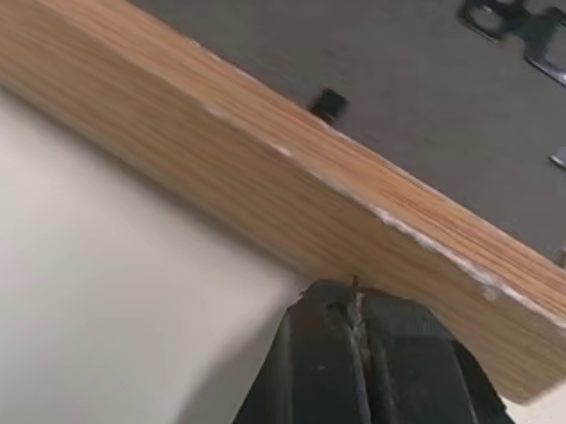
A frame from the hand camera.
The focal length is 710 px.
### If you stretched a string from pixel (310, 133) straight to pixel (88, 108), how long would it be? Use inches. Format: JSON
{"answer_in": 1.3}

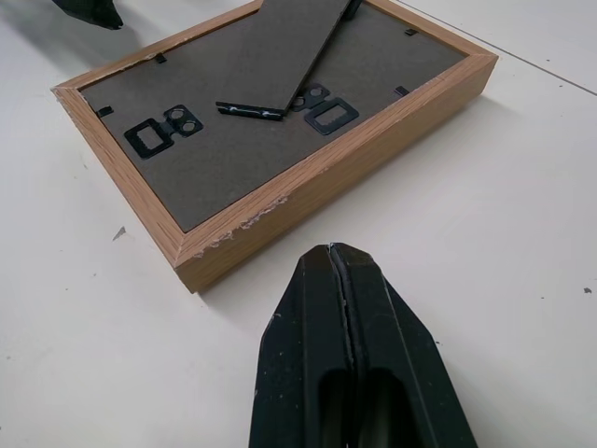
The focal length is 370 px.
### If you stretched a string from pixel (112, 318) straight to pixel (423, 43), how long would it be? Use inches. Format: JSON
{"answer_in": 7.4}

